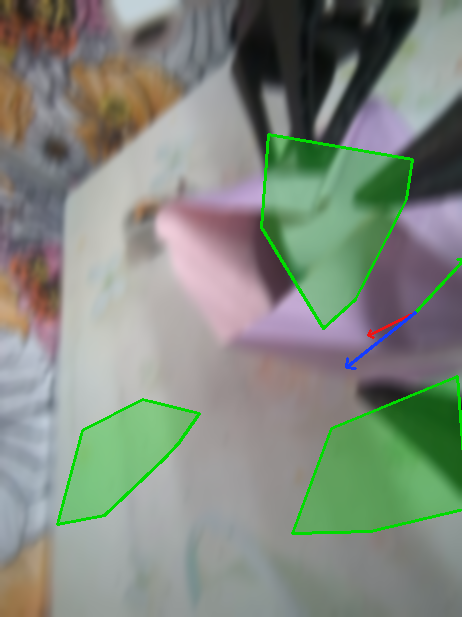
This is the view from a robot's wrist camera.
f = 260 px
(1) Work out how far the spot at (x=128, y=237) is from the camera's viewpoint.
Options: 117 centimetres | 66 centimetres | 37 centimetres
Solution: 37 centimetres
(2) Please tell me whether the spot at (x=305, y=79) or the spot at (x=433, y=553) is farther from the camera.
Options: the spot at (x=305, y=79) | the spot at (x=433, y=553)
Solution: the spot at (x=433, y=553)
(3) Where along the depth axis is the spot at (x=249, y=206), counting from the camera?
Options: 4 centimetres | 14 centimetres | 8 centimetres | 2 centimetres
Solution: 14 centimetres
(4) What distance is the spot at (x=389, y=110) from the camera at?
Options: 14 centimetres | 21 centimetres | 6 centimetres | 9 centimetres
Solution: 14 centimetres
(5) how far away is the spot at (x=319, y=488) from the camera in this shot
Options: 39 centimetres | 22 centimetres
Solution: 22 centimetres
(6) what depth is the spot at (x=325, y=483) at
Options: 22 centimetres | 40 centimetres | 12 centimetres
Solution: 22 centimetres
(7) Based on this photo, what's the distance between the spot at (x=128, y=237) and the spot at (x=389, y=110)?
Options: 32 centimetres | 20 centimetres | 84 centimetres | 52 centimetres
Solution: 32 centimetres
